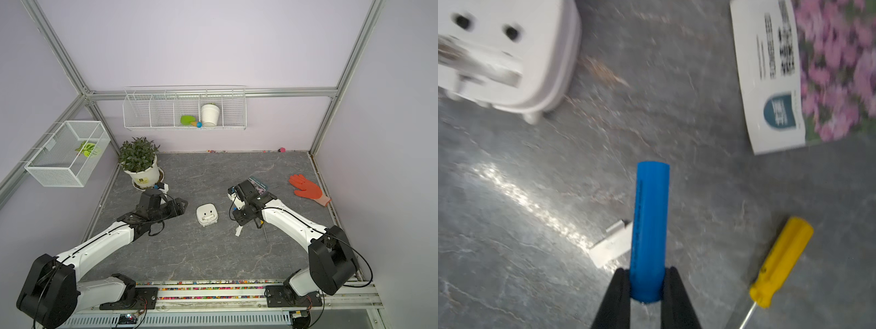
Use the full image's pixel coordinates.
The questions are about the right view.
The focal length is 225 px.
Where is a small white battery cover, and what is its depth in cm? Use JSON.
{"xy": [611, 247], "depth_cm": 18.2}
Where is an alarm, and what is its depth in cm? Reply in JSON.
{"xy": [494, 35], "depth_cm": 13.7}
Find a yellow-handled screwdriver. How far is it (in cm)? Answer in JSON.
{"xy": [781, 261], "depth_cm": 16.7}
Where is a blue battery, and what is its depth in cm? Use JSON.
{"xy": [649, 227], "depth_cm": 8.8}
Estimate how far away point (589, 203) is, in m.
0.181
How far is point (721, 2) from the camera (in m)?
0.173
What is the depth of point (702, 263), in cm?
18.3
